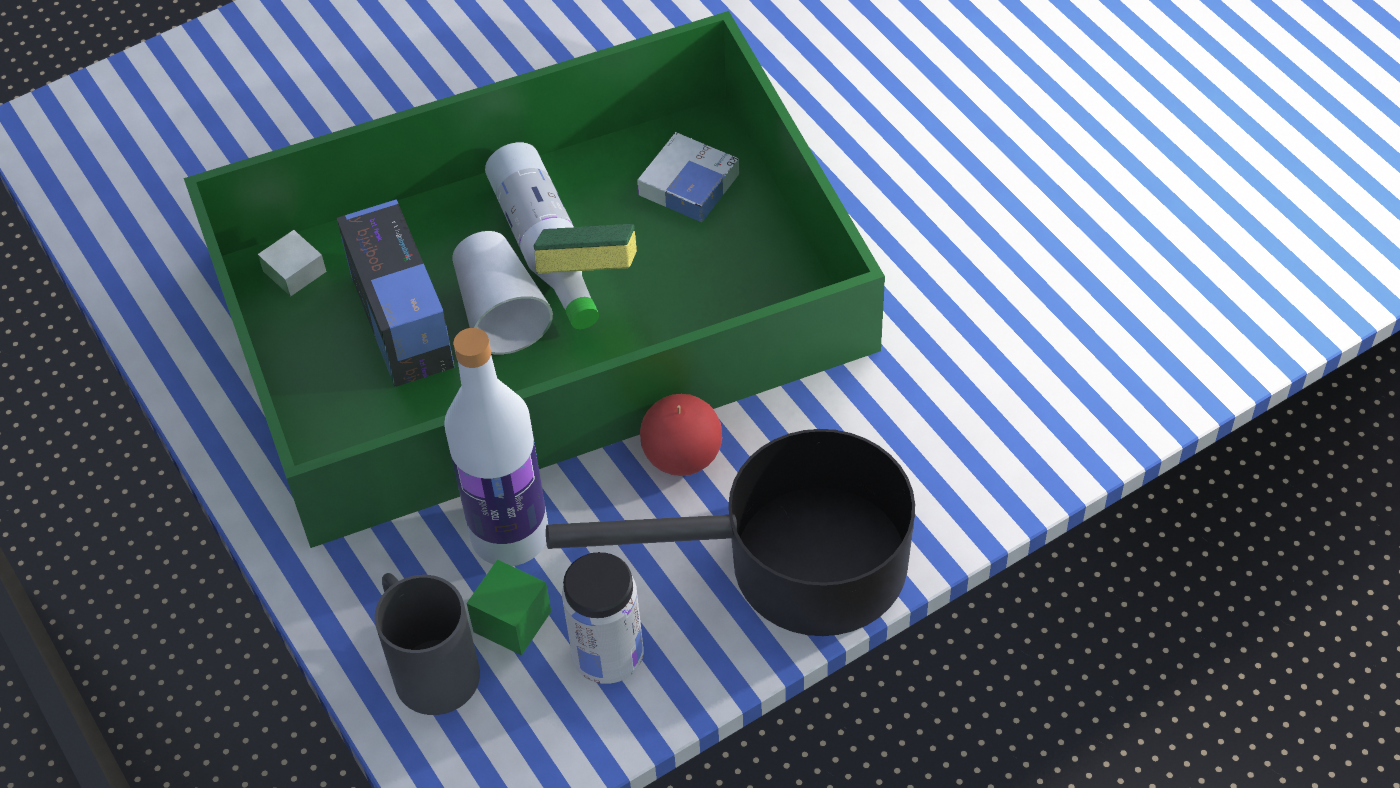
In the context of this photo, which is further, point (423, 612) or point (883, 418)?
point (883, 418)

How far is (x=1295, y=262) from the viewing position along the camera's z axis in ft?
7.254

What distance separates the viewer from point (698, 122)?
2354 mm

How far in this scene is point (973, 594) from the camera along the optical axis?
2.970 metres

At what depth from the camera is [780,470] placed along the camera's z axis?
2.025m

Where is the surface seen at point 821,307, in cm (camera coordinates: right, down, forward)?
(11.8, -8.4, 206.5)

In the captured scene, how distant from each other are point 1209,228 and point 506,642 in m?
0.865

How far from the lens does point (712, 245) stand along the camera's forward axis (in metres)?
2.249

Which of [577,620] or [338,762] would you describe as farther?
[338,762]

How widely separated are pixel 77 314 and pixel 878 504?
1.730 metres

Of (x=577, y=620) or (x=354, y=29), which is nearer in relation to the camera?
(x=577, y=620)

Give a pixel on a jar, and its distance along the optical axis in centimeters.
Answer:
(602, 617), 185.2 centimeters

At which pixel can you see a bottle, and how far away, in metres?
(535, 214), 2.204 metres

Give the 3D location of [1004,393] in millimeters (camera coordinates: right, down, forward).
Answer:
(303, -1, 2126)

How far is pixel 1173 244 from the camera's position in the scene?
2231 millimetres

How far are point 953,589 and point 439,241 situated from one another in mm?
673

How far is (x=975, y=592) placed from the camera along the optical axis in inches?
116.99

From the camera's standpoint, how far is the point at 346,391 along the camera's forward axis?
2153 millimetres

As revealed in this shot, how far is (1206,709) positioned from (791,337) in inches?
42.46
